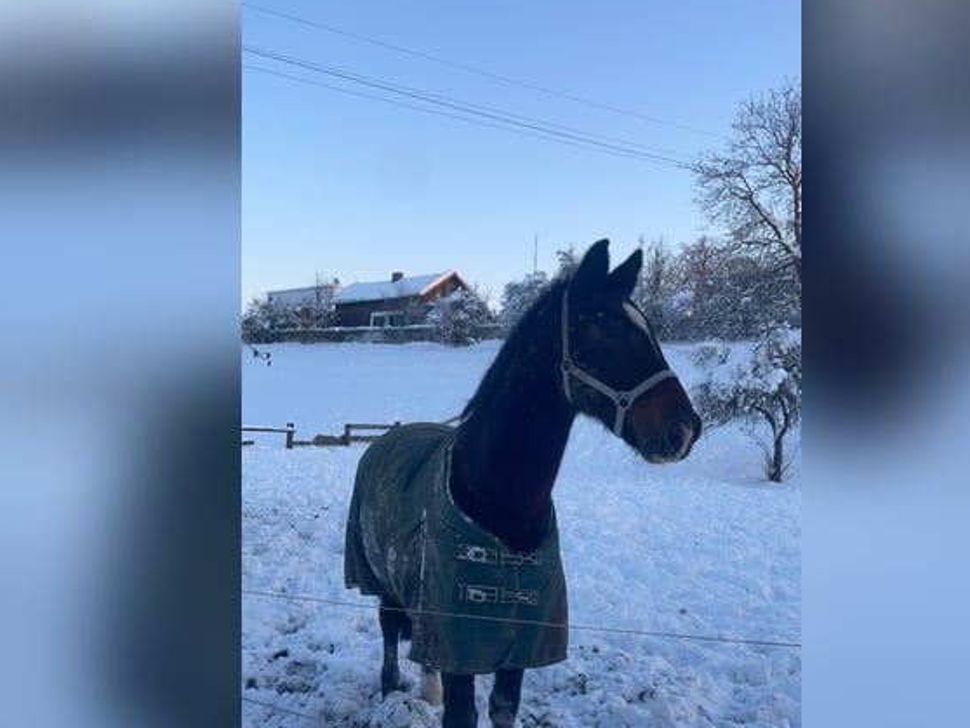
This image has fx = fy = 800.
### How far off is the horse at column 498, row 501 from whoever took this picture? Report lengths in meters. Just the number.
2.92

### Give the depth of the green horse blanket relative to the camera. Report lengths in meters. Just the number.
2.91

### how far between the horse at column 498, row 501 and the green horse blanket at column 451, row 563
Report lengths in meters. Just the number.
0.28

